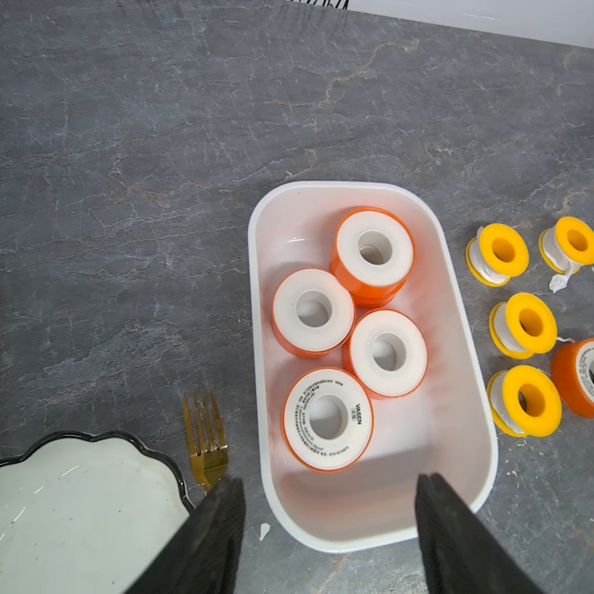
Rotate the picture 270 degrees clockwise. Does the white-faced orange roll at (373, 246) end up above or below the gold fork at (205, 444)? above
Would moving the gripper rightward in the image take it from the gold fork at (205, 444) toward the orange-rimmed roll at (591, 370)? yes
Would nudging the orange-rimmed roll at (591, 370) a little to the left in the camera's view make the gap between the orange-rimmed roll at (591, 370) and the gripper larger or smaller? smaller
